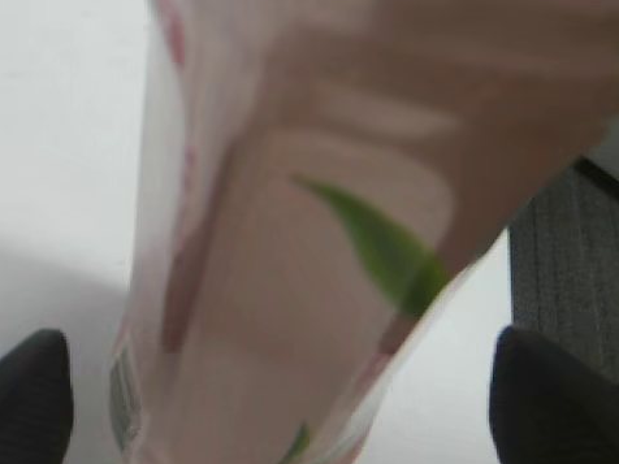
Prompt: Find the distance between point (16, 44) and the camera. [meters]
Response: 0.261 meters

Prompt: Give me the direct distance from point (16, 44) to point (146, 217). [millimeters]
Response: 108 millimeters

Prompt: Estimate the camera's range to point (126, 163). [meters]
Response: 0.234 meters

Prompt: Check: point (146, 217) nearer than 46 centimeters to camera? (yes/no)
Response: yes

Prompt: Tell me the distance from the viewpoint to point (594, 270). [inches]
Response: 45.8 inches

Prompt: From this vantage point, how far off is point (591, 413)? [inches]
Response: 3.5 inches

